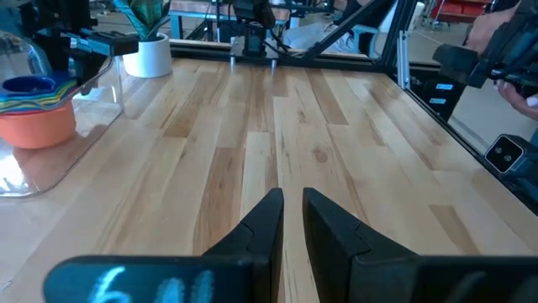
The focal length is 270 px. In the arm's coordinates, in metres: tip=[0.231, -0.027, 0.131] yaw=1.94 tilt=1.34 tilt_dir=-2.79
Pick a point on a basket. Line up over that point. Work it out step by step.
Basket: pixel (50, 169)
Going straight down, the gripper lands: below the picture
Offset right in the picture ≈ -0.269 m
Offset up in the picture ≈ 0.180 m
Picture right, in the arm's axes = (cos(yaw), sin(yaw)) = (cos(1.94), sin(1.94)) = (-0.361, 0.933)
Picture up, in the arm's axes = (-sin(yaw), cos(yaw)) = (-0.933, -0.361)
Move = offset right × picture right + offset up × picture up = -0.269 × (-0.361, 0.933) + 0.180 × (-0.933, -0.361) = (-0.071, -0.316) m
New position = tip + move = (0.231, -0.027) + (-0.071, -0.316) = (0.160, -0.343) m
Distance to move = √((-0.071)² + (-0.316)²) = 0.324 m
Lined up to begin with (within 0.02 m)? 0.324 ≥ 0.02, so no
